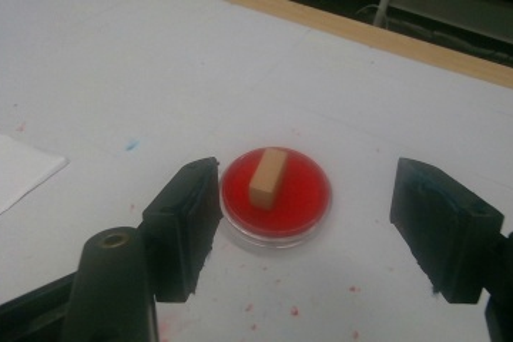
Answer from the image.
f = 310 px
- The small tan wooden block length?
A: 0.04m B: 0.39m C: 0.09m D: 0.18m
- A
- How far does the camera sit from the round red dish?
A: 0.57m B: 0.34m C: 0.98m D: 0.20m
- D
- At what distance from the camera does the small tan wooden block appear?
A: 0.34m B: 0.60m C: 0.19m
- C
